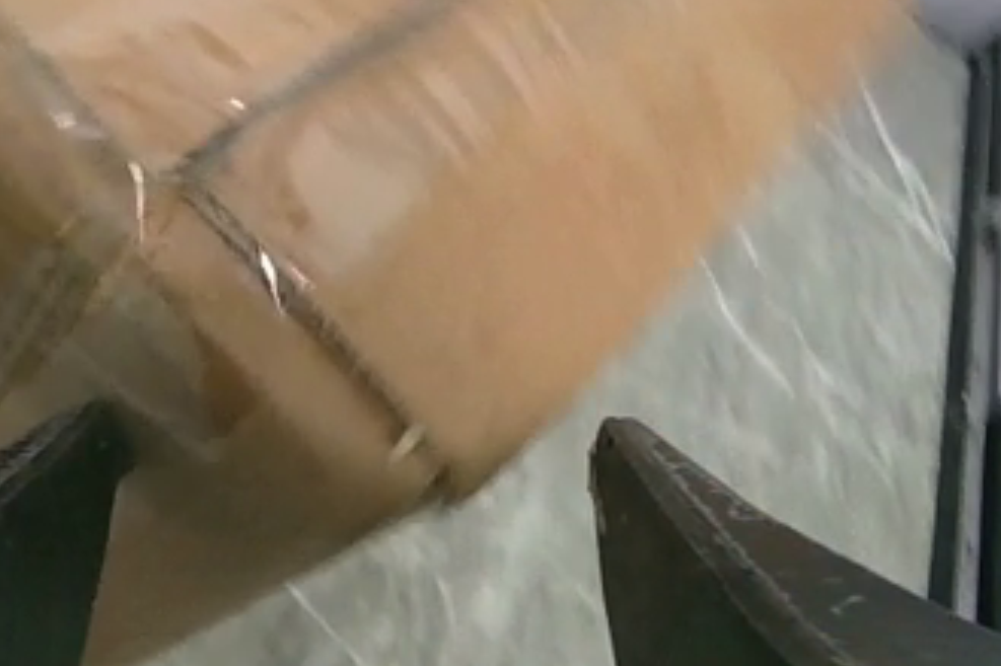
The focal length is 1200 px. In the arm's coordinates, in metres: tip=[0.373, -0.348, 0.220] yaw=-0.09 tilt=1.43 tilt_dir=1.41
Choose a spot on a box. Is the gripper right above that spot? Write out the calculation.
Box: at (296, 80)
Going straight down, the gripper lands at: (350, 441)
Gap right in the image ≈ -0.015 m
Gap up in the image ≈ 0.042 m
Image right, in the arm's axes = (cos(yaw), sin(yaw)) = (cos(-0.09), sin(-0.09)) = (0.996, -0.090)
Image up, in the arm's axes = (-sin(yaw), cos(yaw)) = (0.090, 0.996)
Move = gap right · image right + gap up · image up = -0.015 · (0.996, -0.090) + 0.042 · (0.090, 0.996) = (-0.011, 0.043) m
New position = tip + move = (0.373, -0.348) + (-0.011, 0.043) = (0.362, -0.305) m
Distance to move = √((-0.011)² + 0.043²) = 0.044 m
Lined up (within 0.02 m)? 0.044 ≥ 0.02, so no
